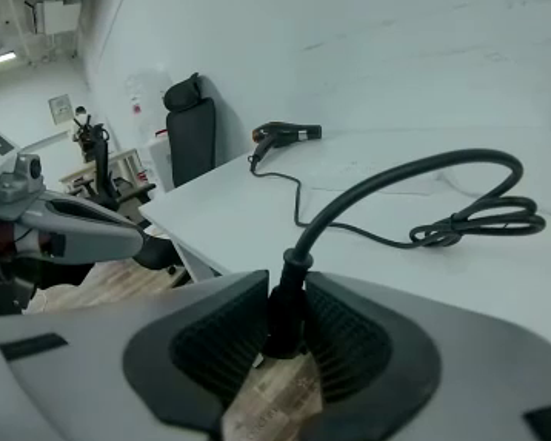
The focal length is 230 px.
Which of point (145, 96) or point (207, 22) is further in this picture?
point (145, 96)

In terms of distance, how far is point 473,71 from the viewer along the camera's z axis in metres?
0.370

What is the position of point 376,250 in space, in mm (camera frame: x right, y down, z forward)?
(114, 38, 256)

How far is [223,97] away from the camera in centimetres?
104.0

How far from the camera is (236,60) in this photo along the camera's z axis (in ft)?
2.799

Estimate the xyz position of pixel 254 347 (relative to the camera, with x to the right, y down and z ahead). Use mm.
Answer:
(-10, 61, 111)

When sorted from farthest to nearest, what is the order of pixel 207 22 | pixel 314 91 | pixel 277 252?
pixel 207 22 > pixel 314 91 > pixel 277 252

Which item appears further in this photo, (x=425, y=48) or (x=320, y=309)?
(x=425, y=48)

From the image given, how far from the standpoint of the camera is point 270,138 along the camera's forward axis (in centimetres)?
72.2

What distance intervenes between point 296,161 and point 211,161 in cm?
65.1

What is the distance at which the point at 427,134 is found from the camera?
1.634ft

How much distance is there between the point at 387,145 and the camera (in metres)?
0.513

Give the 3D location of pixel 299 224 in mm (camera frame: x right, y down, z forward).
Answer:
(35, 6, 342)

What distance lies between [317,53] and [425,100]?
1.232 ft

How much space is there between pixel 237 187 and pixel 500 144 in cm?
59.9

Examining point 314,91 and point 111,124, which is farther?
point 111,124

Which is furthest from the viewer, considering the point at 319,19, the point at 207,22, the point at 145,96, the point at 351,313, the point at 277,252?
the point at 145,96

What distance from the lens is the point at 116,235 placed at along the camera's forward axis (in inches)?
7.12

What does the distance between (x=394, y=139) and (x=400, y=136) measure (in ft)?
0.083

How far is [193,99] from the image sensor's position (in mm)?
1080

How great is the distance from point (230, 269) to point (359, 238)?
167mm

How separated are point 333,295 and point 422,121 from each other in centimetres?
65.2

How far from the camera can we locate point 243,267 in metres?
0.299
